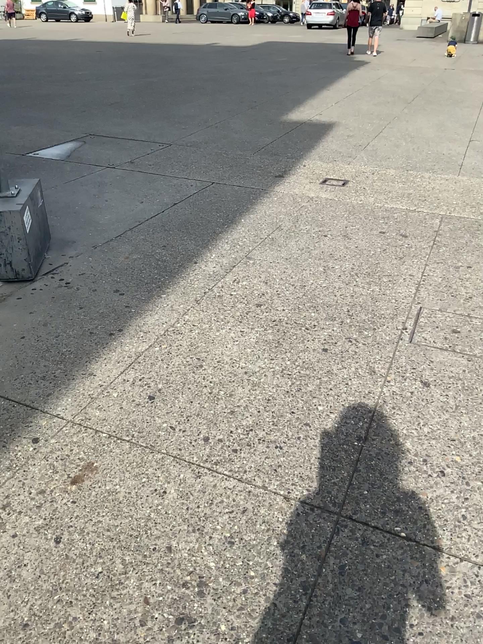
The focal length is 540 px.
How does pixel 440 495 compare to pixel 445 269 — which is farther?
pixel 445 269

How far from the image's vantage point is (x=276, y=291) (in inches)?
125

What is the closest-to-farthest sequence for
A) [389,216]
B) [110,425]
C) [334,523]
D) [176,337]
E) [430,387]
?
[334,523], [110,425], [430,387], [176,337], [389,216]

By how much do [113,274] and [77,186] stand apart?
78.7 inches

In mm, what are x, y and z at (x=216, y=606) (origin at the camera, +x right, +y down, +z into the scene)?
(-69, 829, 1523)

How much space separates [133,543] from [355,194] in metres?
3.89

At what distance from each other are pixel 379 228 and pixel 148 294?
1.94 m

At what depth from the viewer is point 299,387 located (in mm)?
2395

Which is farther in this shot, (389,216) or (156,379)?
(389,216)

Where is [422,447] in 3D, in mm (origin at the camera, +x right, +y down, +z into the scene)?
(702, 512, 2062)

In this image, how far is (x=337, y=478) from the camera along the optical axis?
1.94m

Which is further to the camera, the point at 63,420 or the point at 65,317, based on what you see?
the point at 65,317

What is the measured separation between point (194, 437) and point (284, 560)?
630mm

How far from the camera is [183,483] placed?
1.91 m

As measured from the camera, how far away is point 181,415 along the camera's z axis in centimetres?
223

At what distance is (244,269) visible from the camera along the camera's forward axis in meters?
3.45

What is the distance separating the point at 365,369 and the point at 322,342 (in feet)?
0.95

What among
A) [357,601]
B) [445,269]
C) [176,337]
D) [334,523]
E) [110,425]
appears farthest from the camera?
[445,269]

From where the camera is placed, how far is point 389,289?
3217 mm

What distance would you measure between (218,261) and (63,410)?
1.62 meters

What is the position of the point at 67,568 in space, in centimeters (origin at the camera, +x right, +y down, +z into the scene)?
(-52, 77, 162)

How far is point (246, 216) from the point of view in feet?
14.1

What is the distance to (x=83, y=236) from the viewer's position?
3.91 m
